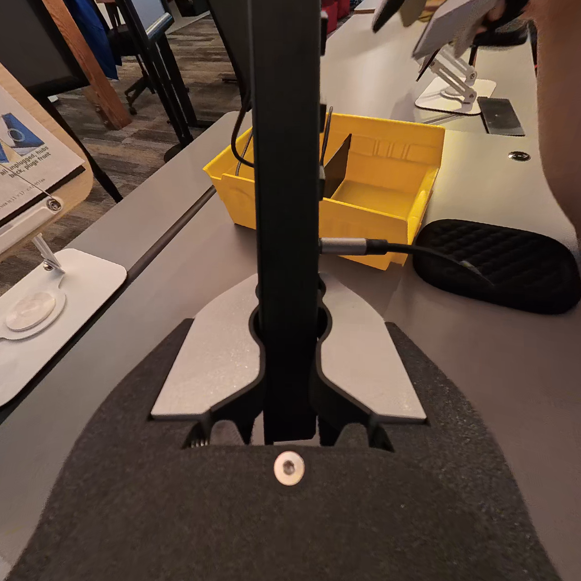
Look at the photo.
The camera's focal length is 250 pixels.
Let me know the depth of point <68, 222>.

1.701 meters

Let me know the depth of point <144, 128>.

2.419 meters

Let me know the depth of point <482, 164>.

0.467 meters

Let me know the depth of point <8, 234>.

0.241 meters

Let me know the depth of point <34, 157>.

0.263 meters

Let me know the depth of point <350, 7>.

4.153 meters

